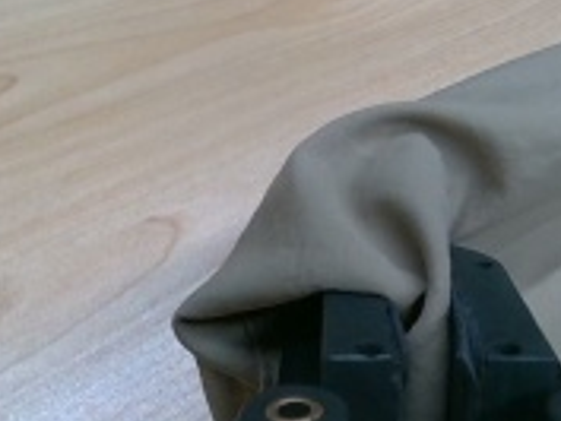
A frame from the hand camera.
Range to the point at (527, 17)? About 22.9 cm.
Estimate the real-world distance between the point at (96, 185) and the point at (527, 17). About 15.0 cm.
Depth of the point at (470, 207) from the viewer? About 11.4 cm.
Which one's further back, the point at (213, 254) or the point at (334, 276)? The point at (213, 254).
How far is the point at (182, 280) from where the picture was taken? About 16.7 cm.
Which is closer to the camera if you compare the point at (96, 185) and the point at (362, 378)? The point at (362, 378).
